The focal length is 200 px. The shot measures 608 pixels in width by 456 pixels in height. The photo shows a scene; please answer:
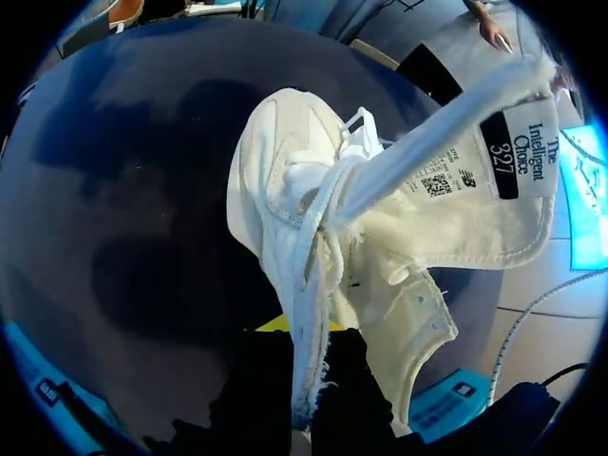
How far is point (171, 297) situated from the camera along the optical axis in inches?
6.05

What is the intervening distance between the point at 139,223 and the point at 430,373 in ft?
1.723

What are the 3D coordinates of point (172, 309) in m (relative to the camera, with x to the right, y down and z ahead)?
(-0.124, 0.073, 0.153)

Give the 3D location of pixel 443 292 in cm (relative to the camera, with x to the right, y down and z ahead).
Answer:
(23.1, 9.7, 26.0)

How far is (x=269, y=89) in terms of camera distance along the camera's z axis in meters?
0.191

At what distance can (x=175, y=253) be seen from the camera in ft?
0.518

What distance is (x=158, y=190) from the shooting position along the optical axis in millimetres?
153

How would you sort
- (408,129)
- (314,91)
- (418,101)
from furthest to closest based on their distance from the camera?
1. (418,101)
2. (408,129)
3. (314,91)

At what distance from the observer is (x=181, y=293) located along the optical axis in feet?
0.517

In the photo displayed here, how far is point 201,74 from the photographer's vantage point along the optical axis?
0.165 meters

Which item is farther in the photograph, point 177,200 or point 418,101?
point 418,101

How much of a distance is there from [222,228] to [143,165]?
111 mm

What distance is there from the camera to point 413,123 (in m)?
0.267

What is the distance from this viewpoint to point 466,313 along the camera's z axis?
309 mm

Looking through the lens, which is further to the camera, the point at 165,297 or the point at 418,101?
the point at 418,101

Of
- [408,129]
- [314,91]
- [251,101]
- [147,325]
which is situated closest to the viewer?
[147,325]

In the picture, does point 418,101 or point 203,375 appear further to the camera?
point 418,101

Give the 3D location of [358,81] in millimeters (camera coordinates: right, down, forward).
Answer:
(87, -234, 236)

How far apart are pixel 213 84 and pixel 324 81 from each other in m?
0.146

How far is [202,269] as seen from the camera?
0.166 meters

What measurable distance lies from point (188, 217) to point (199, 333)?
11.3cm

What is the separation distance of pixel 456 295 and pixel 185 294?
0.429 meters
